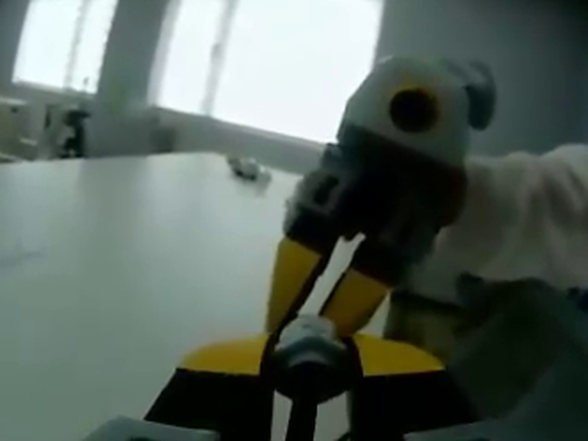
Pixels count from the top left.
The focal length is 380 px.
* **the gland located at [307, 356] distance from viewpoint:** 3.8 inches
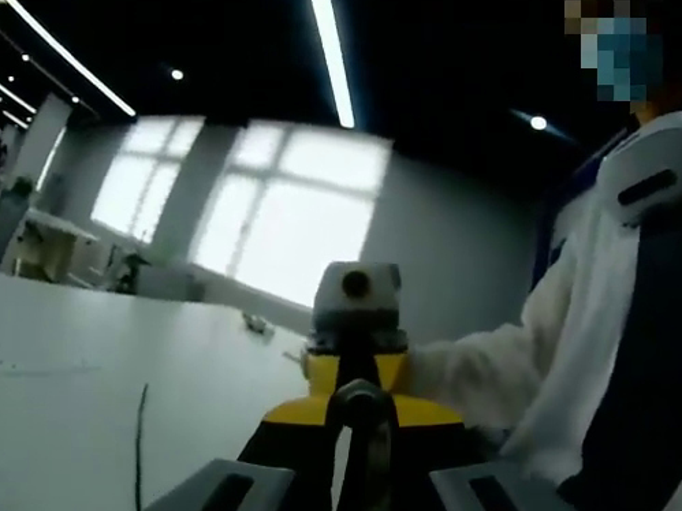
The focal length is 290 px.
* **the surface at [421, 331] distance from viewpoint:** 92.9 inches
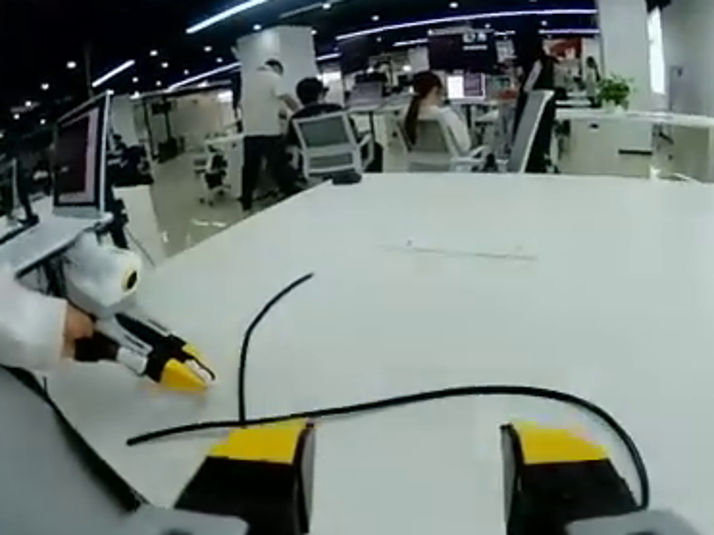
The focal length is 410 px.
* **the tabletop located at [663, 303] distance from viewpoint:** 16.4 inches
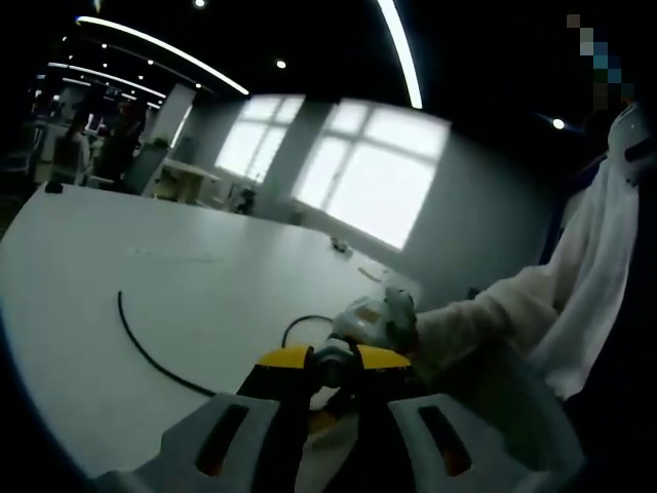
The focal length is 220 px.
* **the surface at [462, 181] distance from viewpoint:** 82.8 inches
